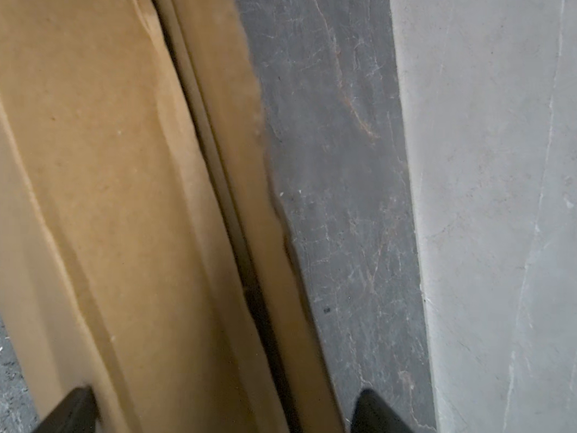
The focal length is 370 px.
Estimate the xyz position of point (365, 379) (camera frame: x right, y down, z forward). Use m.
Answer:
(0.077, 0.160, 0.417)

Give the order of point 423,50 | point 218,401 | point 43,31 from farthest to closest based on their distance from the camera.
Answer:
point 423,50 > point 218,401 > point 43,31

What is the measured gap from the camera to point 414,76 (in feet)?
1.669

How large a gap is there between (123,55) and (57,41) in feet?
0.046

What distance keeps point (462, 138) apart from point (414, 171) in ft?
0.208

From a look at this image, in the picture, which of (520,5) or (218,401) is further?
(520,5)

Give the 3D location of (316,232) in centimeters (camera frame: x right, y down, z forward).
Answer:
(2.4, 1.4, 37.7)

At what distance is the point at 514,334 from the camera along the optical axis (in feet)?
1.548

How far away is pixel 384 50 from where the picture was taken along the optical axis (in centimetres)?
47.4

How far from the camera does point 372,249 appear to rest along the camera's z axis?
0.435 metres

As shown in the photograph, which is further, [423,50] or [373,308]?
[423,50]

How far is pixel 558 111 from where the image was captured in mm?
421

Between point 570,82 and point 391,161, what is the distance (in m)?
0.176

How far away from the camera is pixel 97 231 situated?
0.078m

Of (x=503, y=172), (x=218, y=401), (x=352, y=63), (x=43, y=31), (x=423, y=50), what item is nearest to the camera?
(x=43, y=31)

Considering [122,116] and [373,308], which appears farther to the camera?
[373,308]

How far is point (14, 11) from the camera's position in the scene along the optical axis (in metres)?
0.067

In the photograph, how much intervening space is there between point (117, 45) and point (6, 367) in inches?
8.25

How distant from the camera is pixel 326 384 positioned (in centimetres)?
9.1

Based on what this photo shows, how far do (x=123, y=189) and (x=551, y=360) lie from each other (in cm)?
50.4

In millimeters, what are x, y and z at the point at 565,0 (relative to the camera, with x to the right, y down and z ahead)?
(267, -201, 406)

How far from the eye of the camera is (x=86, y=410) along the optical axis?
0.081m

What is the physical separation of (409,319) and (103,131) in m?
0.459
